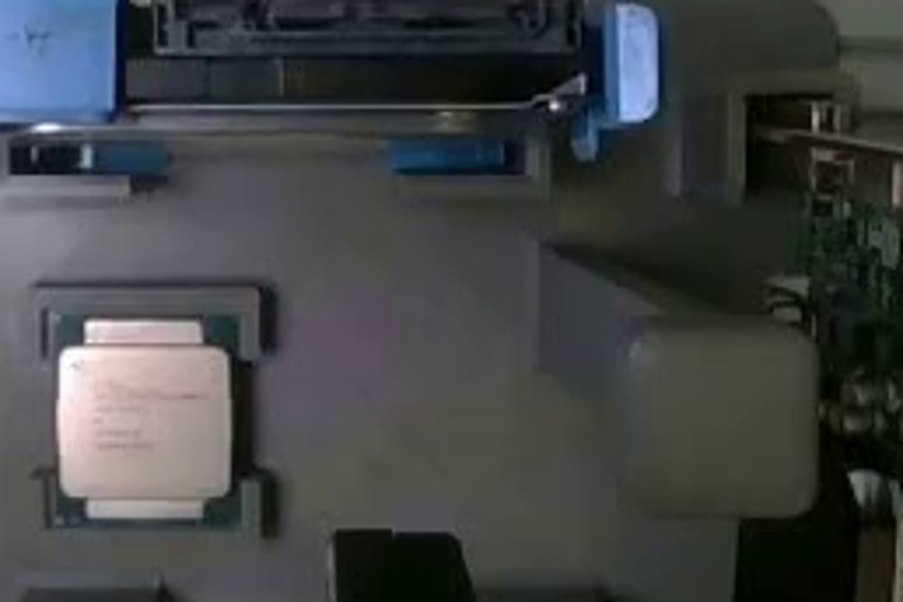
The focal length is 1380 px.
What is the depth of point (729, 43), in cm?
34.3
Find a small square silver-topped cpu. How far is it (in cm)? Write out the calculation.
Pixel: (145, 411)
Edge pixels: (57, 430), (229, 430)
Span in the image = 229 - 57 = 172 px
True span ≈ 4.2 cm
Distance from the camera = focal length * true span / span in the image = 1380 * 4.2 / 172 = 33.7 cm
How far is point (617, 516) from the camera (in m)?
0.346
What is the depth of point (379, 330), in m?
0.346
